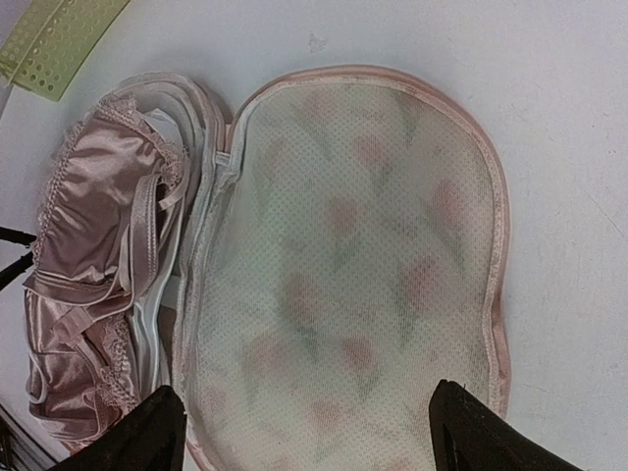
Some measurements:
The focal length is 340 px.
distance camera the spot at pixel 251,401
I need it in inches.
8 in.
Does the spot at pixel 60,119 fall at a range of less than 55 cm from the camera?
Yes.
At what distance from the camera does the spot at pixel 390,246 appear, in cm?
18 cm.
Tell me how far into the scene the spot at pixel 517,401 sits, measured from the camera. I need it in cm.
15 cm.
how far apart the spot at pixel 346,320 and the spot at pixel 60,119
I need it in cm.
41 cm.
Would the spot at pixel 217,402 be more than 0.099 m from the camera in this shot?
Yes.
